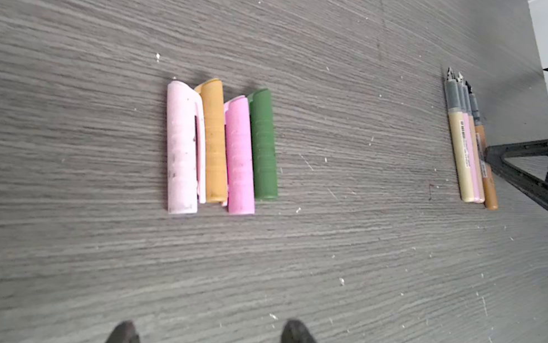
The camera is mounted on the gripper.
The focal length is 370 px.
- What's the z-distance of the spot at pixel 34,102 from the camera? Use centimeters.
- 13.2 centimeters
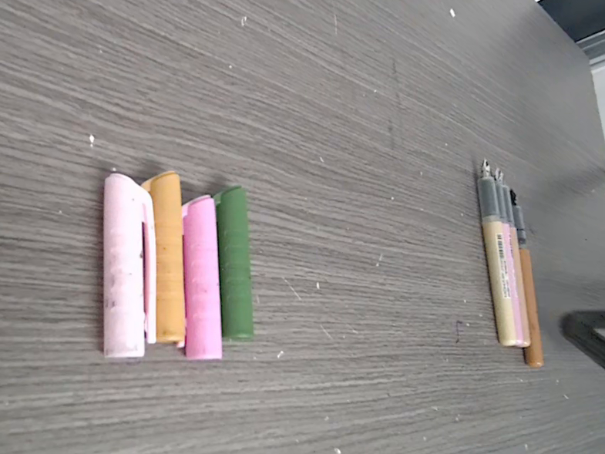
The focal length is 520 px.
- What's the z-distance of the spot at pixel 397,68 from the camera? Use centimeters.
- 37.4 centimeters
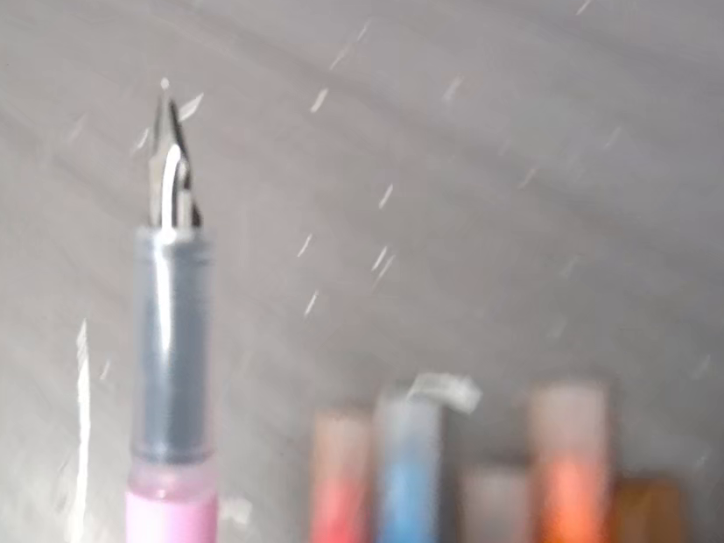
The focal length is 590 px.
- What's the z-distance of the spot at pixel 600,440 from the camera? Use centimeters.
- 15.8 centimeters
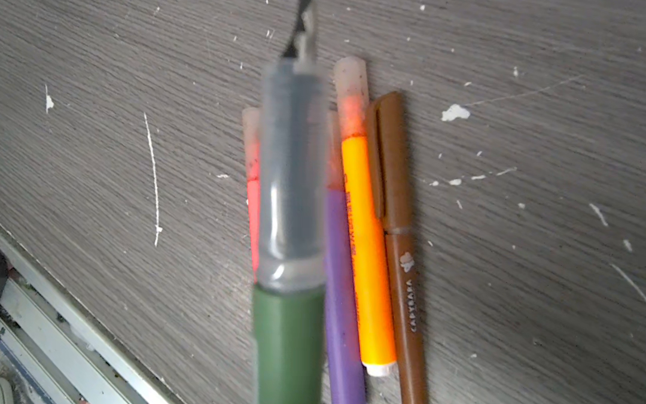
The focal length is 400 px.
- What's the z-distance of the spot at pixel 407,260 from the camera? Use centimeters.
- 17.4 centimeters
